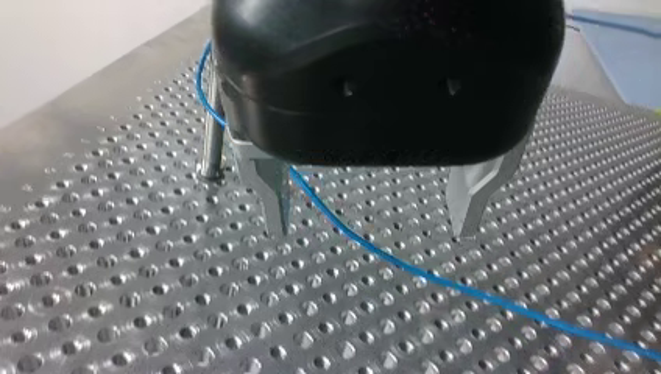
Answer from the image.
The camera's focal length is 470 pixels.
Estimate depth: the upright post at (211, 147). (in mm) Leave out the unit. 301
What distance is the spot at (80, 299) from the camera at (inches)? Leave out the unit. 8.2
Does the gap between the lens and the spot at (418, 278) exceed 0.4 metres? No
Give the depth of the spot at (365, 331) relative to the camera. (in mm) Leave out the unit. 232
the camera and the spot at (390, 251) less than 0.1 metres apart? No
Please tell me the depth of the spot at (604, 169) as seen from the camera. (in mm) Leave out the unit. 488
